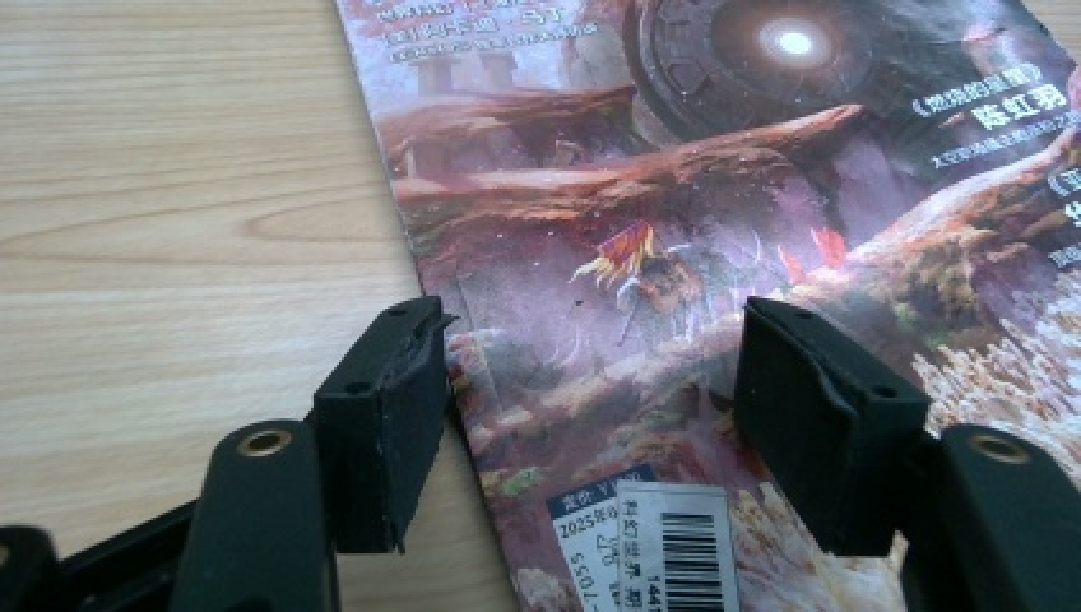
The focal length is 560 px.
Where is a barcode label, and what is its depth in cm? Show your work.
Pixel: (676, 562)
Opposite edges: (620, 546), (730, 546)
Apparent size = 730 - 620 = 110 px
Real size ≈ 1.8 cm
Depth = focal length * real size / apparent size = 560 * 1.8 / 110 = 9.2 cm
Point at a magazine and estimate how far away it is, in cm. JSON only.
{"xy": [661, 159], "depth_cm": 13.8}
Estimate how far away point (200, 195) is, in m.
0.135
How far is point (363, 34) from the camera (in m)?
0.153
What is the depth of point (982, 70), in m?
0.167
